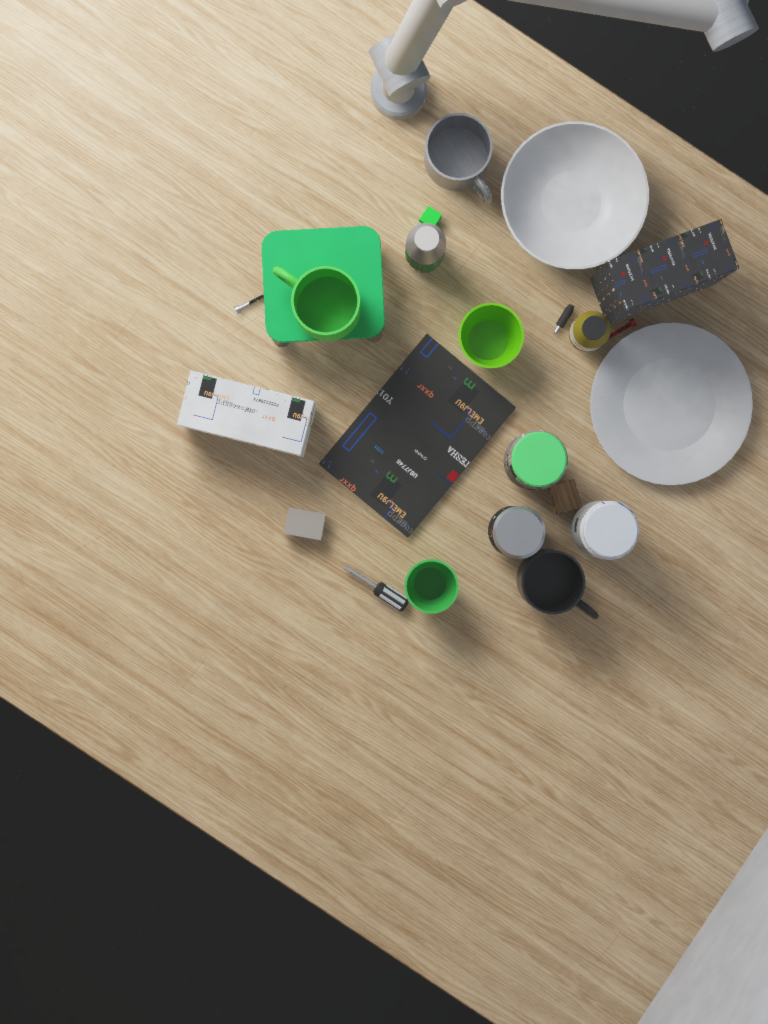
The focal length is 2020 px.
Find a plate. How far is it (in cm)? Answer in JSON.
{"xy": [671, 403], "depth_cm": 263.5}
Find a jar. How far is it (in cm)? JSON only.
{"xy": [605, 529], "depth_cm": 249.7}
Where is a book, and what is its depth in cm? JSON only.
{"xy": [417, 435], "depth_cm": 262.9}
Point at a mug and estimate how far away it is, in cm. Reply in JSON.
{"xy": [323, 301], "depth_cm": 252.6}
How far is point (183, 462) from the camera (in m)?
2.64
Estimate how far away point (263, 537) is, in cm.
264.0
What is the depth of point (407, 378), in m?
2.63
